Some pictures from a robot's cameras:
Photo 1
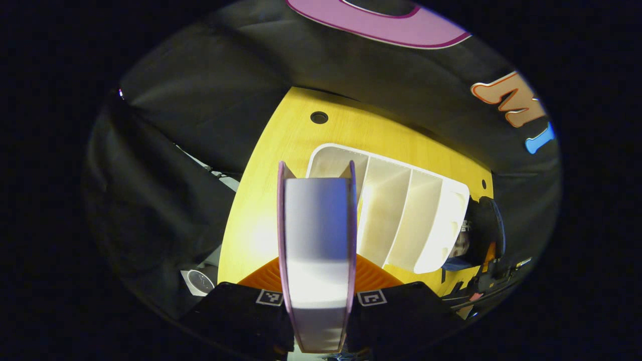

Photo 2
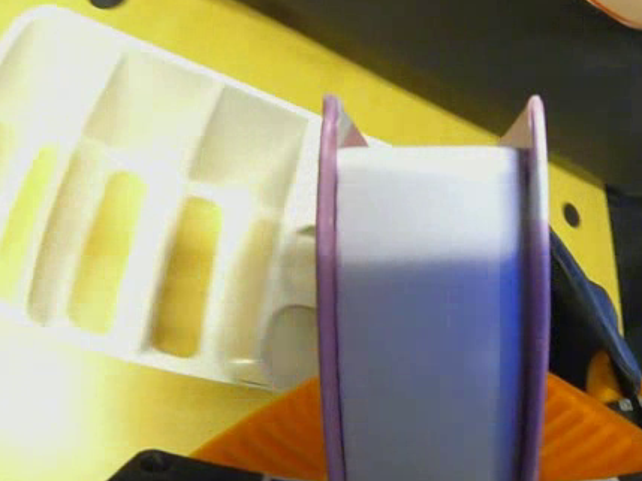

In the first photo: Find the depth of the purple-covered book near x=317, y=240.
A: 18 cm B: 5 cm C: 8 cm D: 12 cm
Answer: C
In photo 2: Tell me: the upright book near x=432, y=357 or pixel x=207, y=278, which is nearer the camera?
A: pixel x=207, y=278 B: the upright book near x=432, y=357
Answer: B
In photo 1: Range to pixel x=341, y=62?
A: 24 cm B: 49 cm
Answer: A
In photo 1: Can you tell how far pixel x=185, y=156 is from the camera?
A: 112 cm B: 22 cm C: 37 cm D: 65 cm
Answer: C
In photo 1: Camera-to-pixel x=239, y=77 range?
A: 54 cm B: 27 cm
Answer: B
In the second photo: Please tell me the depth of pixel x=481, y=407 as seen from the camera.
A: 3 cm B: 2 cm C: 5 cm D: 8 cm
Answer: D
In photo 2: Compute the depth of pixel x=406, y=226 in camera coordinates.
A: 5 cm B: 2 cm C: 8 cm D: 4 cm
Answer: C
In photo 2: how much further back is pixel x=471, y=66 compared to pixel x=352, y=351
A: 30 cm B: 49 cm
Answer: B
